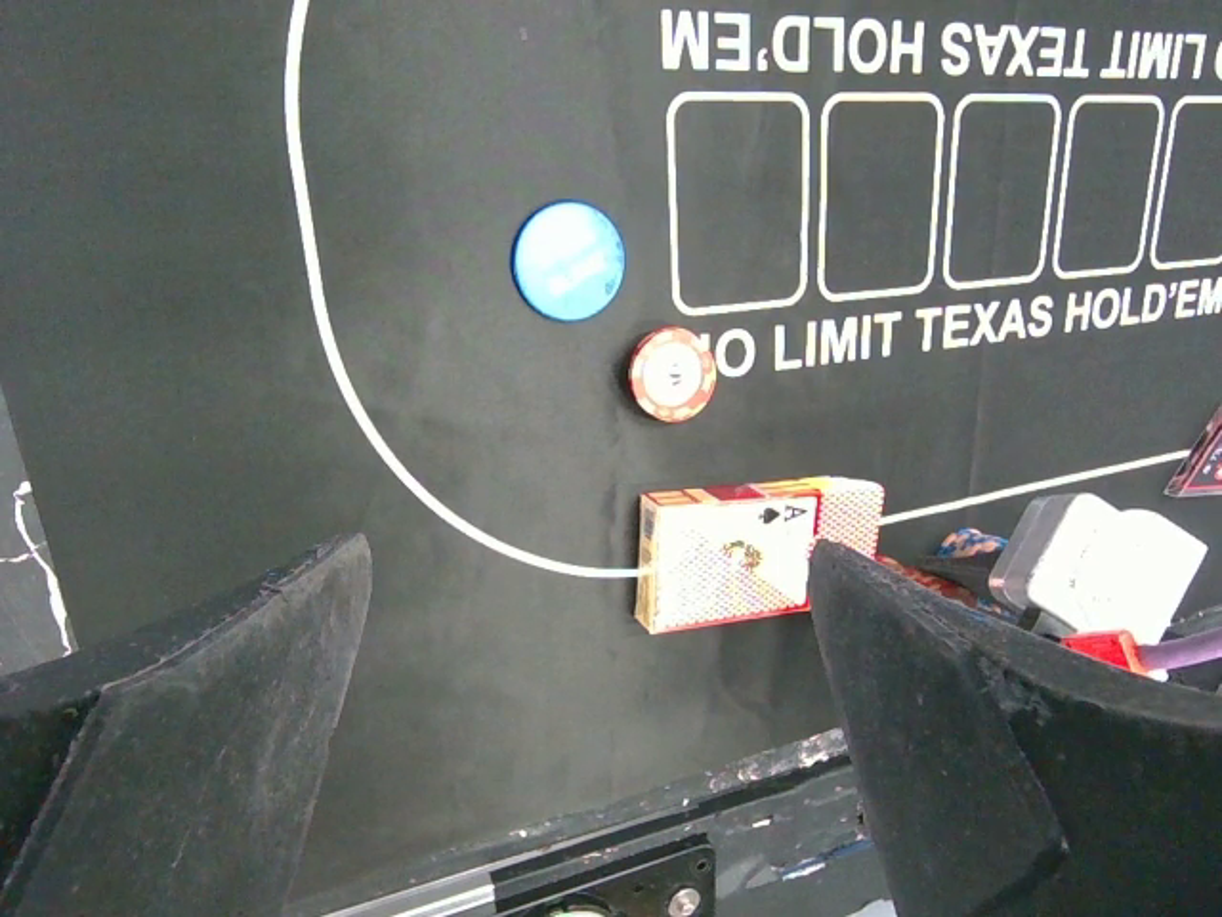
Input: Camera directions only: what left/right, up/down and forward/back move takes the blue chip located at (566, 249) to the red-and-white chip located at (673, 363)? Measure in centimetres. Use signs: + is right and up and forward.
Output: [5, -5, 2]
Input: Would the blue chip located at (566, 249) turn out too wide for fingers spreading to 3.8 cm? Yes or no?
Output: Yes.
